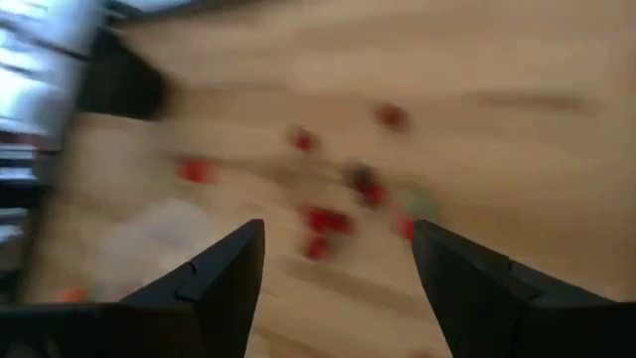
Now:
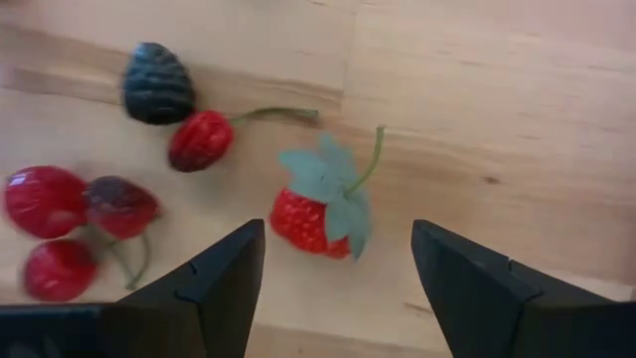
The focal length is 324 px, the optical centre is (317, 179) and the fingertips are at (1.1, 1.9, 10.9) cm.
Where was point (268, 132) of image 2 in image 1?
[404, 192]
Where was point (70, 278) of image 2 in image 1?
[322, 249]
